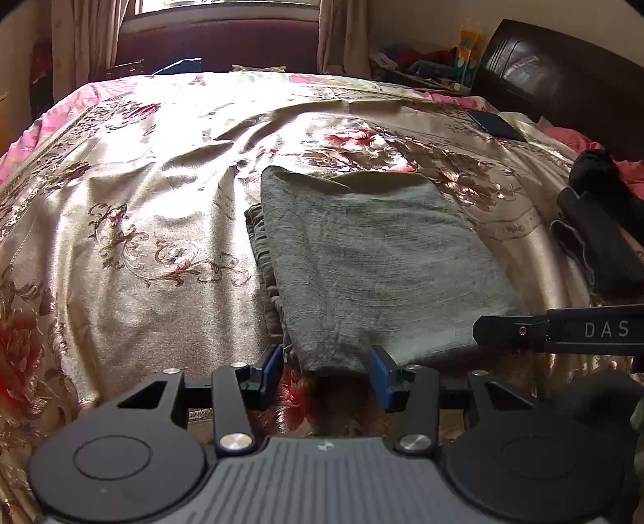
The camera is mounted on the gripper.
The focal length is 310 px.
From where this photo was taken, how far away is the phone at (495, 125), in mm?
832 millimetres.

Which lies at a shorter distance from the camera: the folded grey-green woven pants at (375, 273) or the surface at (377, 373)?
The surface at (377, 373).

Which one's nearer, the bedspread at (117, 191) or the surface at (419, 429)?
The surface at (419, 429).

Which sits further from the lens, the surface at (176, 192) or the surface at (310, 333)?
The surface at (176, 192).

Between the surface at (490, 203) and the surface at (125, 332), which is nearer the lens?
The surface at (125, 332).

What's the length of the vector from the folded grey-green woven pants at (375, 273) to the surface at (125, 332), in mm?
183 millimetres.

Report the point-to-point distance between the bedspread at (117, 191) and the phone at (495, 125). Use mm.
1052 millimetres.

